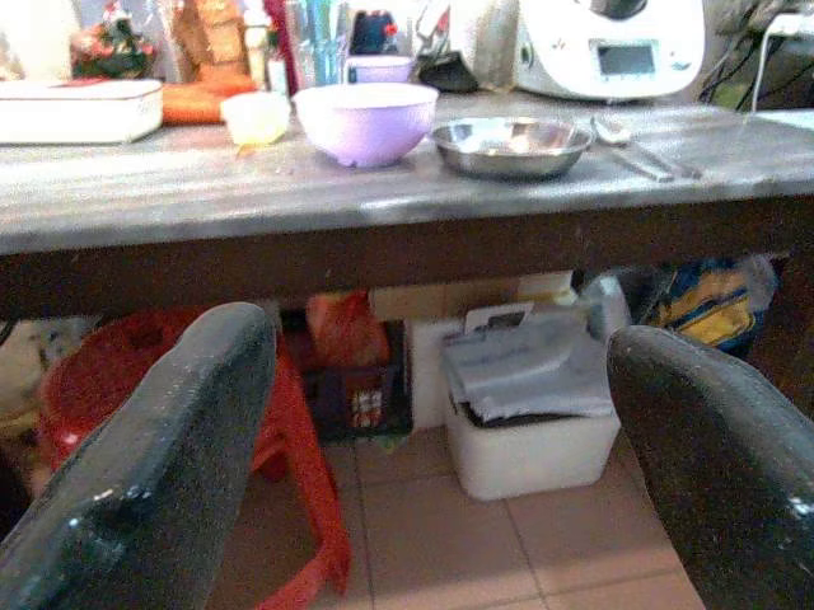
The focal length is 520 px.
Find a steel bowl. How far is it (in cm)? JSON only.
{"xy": [478, 155], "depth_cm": 44.7}
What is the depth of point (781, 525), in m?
0.059
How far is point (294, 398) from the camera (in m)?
0.682
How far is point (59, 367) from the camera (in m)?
0.626
